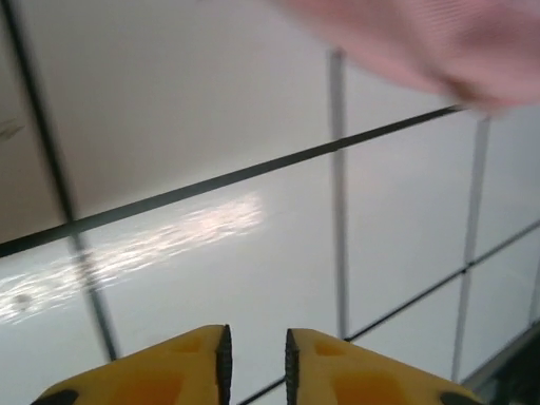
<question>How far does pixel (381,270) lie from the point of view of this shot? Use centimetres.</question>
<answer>20</answer>
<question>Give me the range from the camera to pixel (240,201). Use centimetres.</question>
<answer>15</answer>
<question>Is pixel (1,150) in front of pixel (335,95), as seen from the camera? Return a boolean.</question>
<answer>true</answer>
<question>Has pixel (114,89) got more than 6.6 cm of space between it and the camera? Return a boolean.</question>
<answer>true</answer>
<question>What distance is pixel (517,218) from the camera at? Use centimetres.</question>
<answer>27</answer>
